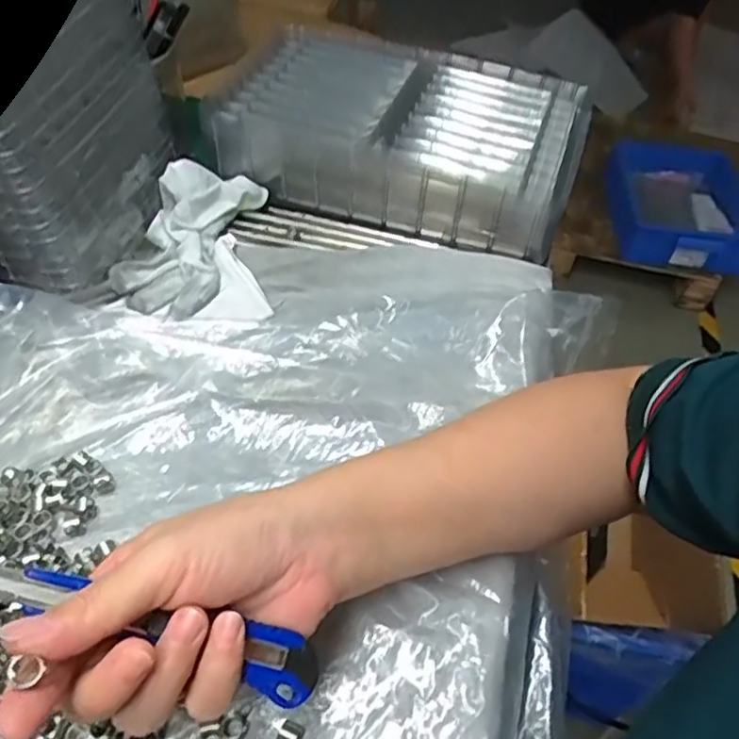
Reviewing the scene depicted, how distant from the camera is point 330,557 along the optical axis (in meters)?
0.27

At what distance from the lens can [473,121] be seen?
526 millimetres

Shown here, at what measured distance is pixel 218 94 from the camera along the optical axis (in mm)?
534

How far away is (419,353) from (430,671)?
0.19 meters

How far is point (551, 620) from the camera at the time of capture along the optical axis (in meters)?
0.34

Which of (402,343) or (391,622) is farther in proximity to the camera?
(402,343)

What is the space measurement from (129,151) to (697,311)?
5.102 ft

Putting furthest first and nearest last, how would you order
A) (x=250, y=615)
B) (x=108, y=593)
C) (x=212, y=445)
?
1. (x=212, y=445)
2. (x=250, y=615)
3. (x=108, y=593)

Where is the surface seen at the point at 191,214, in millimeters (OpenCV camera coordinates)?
(-132, -115, 480)

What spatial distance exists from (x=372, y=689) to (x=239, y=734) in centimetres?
6.1

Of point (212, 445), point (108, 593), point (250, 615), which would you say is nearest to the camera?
point (108, 593)

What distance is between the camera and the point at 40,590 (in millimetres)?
229

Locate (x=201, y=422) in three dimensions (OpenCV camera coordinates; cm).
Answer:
(-10.1, 3.2, 38.8)

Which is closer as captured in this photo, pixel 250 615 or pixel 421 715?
pixel 250 615

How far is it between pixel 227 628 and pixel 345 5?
115.5 cm

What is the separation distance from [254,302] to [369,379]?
11.1 cm

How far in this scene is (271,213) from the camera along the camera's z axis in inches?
20.85

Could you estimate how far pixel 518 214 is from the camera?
1.556 ft

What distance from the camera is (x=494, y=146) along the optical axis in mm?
499

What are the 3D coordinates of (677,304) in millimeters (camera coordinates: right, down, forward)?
(777, -163, 1632)

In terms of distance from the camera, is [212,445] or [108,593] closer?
[108,593]

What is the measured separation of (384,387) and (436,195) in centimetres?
17.6

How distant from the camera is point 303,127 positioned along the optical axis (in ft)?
1.64
